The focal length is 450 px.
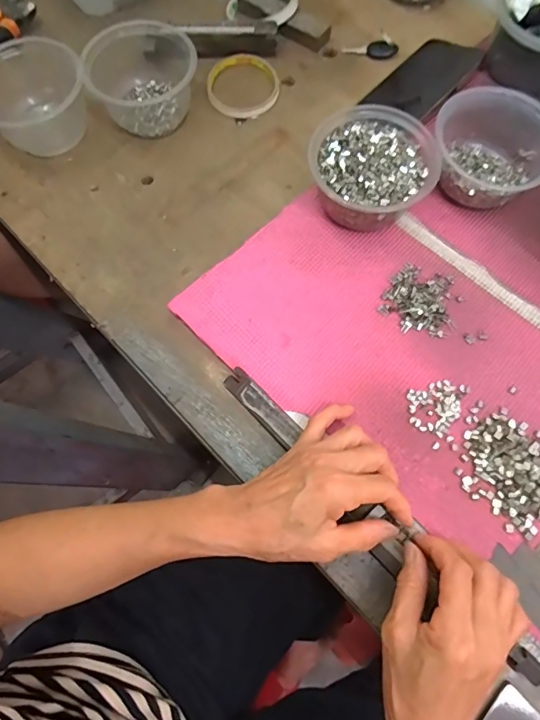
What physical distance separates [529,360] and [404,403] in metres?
0.12

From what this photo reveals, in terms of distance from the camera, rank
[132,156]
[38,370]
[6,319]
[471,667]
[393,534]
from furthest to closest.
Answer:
[38,370], [6,319], [132,156], [393,534], [471,667]

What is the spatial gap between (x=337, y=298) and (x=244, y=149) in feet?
0.68

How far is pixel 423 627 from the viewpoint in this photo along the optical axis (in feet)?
0.95

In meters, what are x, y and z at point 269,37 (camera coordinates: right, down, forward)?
(0.000, -0.369, 0.522)

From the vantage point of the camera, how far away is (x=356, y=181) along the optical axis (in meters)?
0.40

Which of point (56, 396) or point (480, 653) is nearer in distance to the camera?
point (480, 653)

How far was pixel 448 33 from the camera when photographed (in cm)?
55.6

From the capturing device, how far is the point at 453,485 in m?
0.37

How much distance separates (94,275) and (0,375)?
0.69 meters

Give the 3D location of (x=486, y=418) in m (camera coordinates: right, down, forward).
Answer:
(0.182, 0.049, 0.382)

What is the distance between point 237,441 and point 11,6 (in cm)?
58.7

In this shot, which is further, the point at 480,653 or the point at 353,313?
the point at 353,313

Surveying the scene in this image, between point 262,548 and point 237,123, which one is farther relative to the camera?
point 237,123

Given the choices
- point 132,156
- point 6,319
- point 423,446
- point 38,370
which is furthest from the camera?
point 38,370

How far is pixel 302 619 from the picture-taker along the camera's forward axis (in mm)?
583

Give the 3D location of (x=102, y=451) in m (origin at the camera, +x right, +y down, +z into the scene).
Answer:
(-0.273, 0.150, 0.742)

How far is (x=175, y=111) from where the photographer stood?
0.50m

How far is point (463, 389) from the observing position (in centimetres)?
39.3

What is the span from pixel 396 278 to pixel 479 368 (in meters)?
0.11

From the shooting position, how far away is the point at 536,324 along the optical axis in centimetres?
41.3

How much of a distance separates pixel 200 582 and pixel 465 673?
34.4 centimetres

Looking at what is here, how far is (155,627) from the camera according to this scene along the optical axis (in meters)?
0.47
